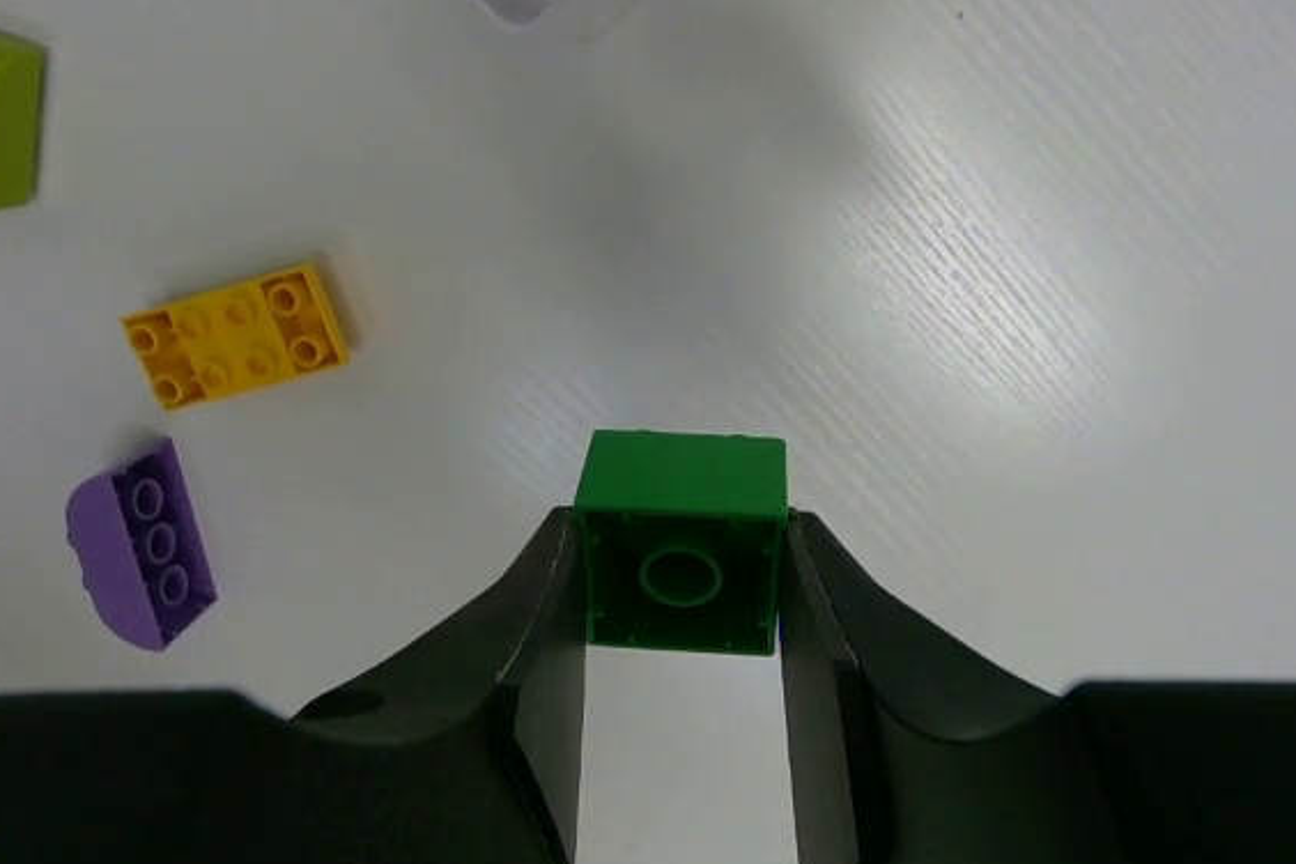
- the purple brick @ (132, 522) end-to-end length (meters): 0.061
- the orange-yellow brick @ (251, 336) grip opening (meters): 0.031
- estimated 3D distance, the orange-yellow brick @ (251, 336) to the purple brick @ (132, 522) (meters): 0.078
